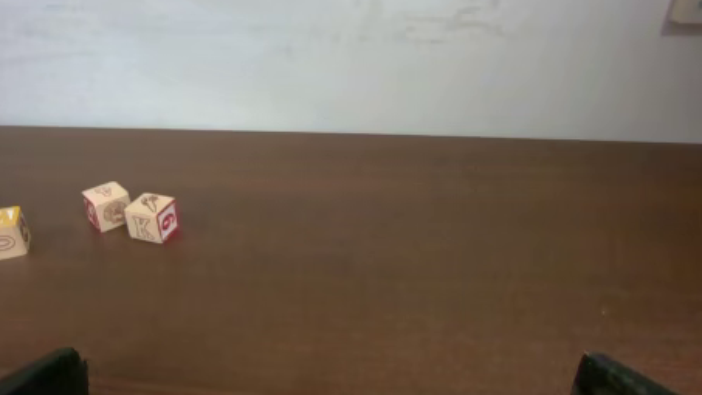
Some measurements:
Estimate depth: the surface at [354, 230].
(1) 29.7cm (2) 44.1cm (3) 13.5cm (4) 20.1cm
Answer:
2
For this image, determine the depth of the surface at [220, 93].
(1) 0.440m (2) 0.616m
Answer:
2
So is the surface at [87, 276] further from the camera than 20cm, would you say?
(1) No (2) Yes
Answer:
2
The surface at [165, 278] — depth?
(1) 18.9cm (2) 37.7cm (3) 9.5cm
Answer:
2
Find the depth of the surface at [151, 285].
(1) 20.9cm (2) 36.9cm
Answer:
2
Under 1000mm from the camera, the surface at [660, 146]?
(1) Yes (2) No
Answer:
1
